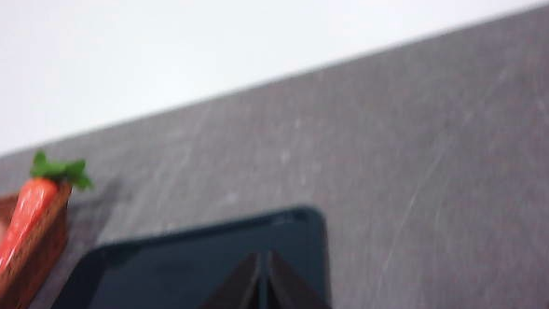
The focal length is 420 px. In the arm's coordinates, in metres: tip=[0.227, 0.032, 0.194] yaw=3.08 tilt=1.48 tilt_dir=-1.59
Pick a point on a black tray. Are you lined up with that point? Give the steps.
Black tray: pixel (188, 286)
Spot straight below the gripper: below the picture
Error right in the picture ≈ -0.130 m
Error up in the picture ≈ 0.192 m
Picture right, in the arm's axes = (cos(yaw), sin(yaw)) = (cos(3.08), sin(3.08)) = (-0.998, 0.062)
Picture up, in the arm's axes = (-sin(yaw), cos(yaw)) = (-0.062, -0.998)
Move = error right × picture right + error up × picture up = -0.130 × (-0.998, 0.062) + 0.192 × (-0.062, -0.998) = (0.118, -0.200) m
New position = tip + move = (0.227, 0.032) + (0.118, -0.200) = (0.345, -0.168) m
Length of the move = √(0.118² + (-0.200)²) = 0.232 m
Lined up (within 0.02 m)? 0.232 ≥ 0.02, so no
